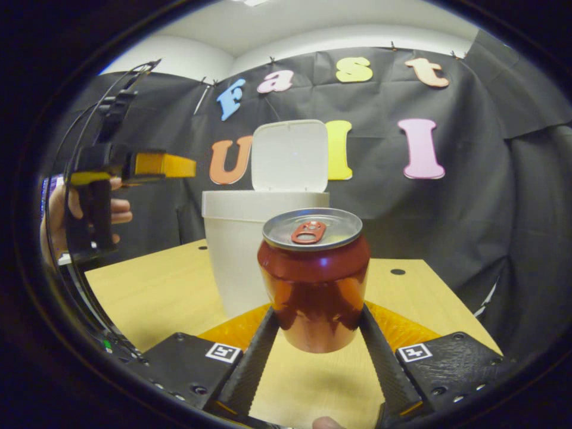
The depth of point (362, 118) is 69.0 centimetres.
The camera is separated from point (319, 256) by 7.9 centimetres.
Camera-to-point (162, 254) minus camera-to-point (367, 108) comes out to 11.7 centimetres.
